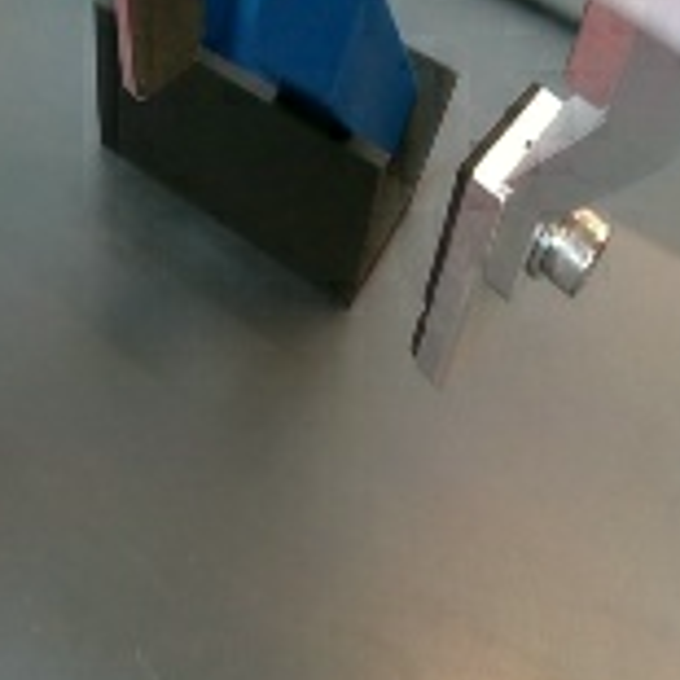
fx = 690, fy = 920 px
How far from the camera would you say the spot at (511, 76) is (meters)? 0.371m
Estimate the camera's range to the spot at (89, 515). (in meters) 0.192m
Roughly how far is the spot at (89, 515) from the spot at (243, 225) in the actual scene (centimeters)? 10.6cm
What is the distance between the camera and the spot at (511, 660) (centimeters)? 19.9cm
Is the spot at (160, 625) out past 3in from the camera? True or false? true
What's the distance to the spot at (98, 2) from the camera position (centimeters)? 24.4cm
